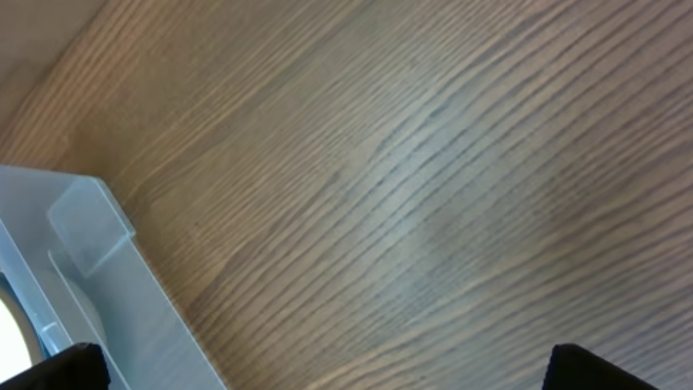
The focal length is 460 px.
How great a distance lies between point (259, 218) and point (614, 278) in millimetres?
247

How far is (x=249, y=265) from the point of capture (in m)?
0.368

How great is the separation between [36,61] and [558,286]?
1.545ft

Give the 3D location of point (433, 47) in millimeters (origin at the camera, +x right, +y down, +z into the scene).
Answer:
(59, -101, 321)

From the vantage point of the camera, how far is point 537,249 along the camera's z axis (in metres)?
0.308

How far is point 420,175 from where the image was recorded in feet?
1.072

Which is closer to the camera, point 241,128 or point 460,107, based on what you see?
point 460,107

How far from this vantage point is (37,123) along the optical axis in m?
0.427

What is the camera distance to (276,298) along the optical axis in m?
0.362

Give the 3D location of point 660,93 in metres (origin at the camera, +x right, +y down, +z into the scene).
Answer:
(0.186, -0.060, 0.285)

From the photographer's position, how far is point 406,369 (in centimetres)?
33.5

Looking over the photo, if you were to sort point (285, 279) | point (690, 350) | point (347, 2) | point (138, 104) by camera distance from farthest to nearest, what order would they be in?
point (138, 104), point (285, 279), point (347, 2), point (690, 350)

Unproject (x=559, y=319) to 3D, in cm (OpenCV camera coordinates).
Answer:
(13.8, 8.1, 30.5)

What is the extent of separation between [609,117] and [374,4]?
171 mm

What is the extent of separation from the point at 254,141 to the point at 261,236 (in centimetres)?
7.6

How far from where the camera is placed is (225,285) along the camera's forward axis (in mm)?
375

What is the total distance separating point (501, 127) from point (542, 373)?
0.165 metres

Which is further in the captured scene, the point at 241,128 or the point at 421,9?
the point at 241,128

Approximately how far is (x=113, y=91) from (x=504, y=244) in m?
0.348

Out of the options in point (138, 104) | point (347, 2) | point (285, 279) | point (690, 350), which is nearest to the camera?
point (690, 350)

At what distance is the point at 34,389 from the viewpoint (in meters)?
0.071

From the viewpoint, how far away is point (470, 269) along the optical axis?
0.320 metres

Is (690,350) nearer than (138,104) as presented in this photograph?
Yes
